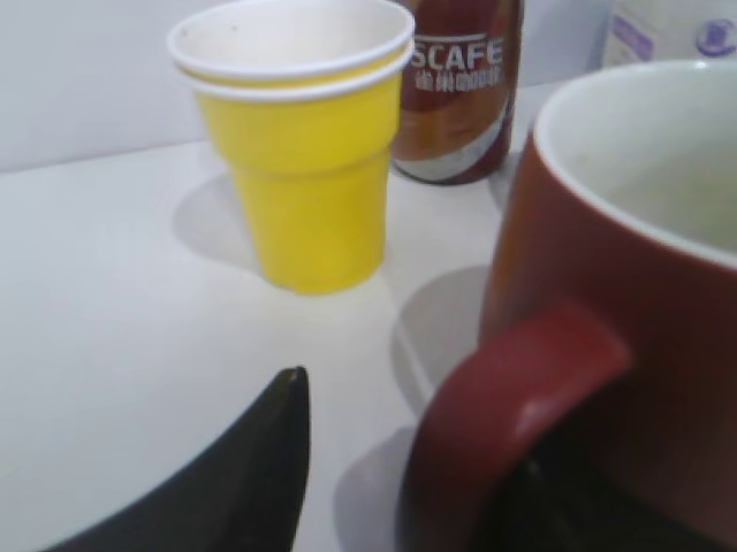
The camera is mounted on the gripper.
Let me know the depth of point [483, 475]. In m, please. 0.081 m
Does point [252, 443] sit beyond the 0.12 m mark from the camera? no
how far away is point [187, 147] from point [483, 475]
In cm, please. 25.4 cm
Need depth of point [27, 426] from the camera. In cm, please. 16.1 cm
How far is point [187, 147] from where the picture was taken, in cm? 29.3 cm
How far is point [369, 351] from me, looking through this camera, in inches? 6.9 in
